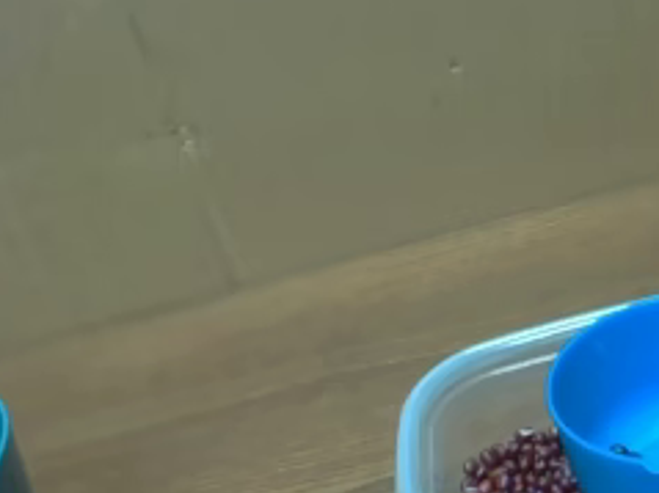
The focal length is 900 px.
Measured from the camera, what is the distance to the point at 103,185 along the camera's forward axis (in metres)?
0.65

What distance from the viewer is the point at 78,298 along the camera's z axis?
2.254 feet

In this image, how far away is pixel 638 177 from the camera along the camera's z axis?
1.970 ft

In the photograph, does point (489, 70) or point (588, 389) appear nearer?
point (588, 389)

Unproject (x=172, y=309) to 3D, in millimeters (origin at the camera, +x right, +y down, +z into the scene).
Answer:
(-114, 47, 672)

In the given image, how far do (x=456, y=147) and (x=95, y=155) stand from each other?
25.2 cm

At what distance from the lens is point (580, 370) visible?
31.4cm

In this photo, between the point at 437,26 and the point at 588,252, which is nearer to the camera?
the point at 588,252

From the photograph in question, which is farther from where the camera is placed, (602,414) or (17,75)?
(17,75)

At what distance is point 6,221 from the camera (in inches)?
26.32

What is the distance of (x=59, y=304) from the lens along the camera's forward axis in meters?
0.69

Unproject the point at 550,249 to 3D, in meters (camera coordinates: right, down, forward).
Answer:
(0.141, 0.002, 0.560)

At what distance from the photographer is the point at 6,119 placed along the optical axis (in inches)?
25.09

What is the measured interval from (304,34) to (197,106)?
3.53 inches

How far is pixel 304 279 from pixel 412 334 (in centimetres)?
14.4

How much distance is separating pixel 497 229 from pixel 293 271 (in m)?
0.15

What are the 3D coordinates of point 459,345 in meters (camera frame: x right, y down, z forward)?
(0.073, 0.055, 0.492)

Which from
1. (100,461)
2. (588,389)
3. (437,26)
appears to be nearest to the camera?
(588,389)

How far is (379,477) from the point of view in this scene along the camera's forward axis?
0.41m

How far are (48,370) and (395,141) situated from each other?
0.29 metres

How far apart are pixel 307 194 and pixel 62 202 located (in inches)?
6.97

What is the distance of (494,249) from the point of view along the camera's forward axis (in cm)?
58.5

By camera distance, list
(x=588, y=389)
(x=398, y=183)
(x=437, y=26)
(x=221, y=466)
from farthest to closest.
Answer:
(x=398, y=183), (x=437, y=26), (x=221, y=466), (x=588, y=389)
